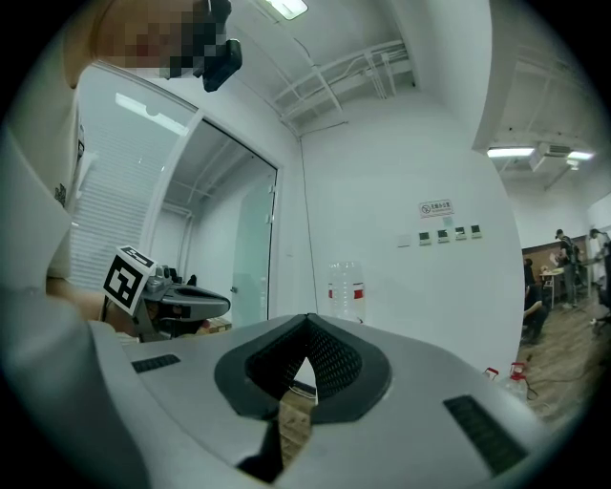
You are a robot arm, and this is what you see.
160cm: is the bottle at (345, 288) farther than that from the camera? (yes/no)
no

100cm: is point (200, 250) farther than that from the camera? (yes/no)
yes

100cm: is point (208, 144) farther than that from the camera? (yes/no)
yes

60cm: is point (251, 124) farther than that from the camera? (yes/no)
yes

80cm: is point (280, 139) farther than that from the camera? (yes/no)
yes

